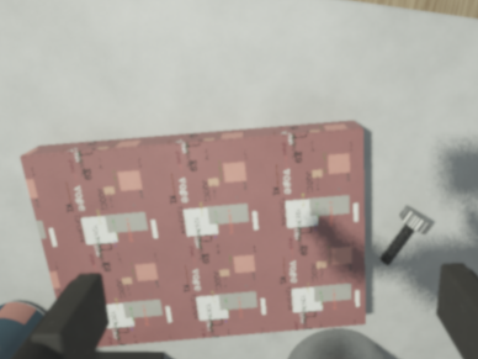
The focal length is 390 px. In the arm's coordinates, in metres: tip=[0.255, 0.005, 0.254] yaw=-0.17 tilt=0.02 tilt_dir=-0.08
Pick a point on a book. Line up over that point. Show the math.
Book: pixel (208, 228)
Going straight down, the gripper lands at: (263, 127)
Offset right in the image ≈ -0.042 m
Offset up in the image ≈ -0.068 m
Image right, in the arm's axes = (cos(yaw), sin(yaw)) = (cos(-0.17), sin(-0.17)) = (0.986, -0.169)
Image up, in the arm's axes = (-sin(yaw), cos(yaw)) = (0.169, 0.986)
Move = offset right · image right + offset up · image up = -0.042 · (0.986, -0.169) + (-0.068) · (0.169, 0.986) = (-0.053, -0.060) m
New position = tip + move = (0.255, 0.005) + (-0.053, -0.060) = (0.202, -0.055) m
Distance to move = √((-0.053)² + (-0.060)²) = 0.080 m
Lined up to begin with (within 0.02 m)? 0.080 ≥ 0.02, so no
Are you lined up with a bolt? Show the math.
Bolt: pixel (405, 232)
Going straight down, the gripper lands at: (263, 127)
Offset right in the image ≈ 0.107 m
Offset up in the image ≈ -0.083 m
Image right, in the arm's axes = (cos(yaw), sin(yaw)) = (cos(-0.17), sin(-0.17)) = (0.986, -0.169)
Image up, in the arm's axes = (-sin(yaw), cos(yaw)) = (0.169, 0.986)
Move = offset right · image right + offset up · image up = 0.107 · (0.986, -0.169) + (-0.083) · (0.169, 0.986) = (0.091, -0.100) m
New position = tip + move = (0.255, 0.005) + (0.091, -0.100) = (0.346, -0.095) m
Distance to move = √(0.091² + (-0.100)²) = 0.135 m
Lined up (within 0.02 m)? 0.135 ≥ 0.02, so no
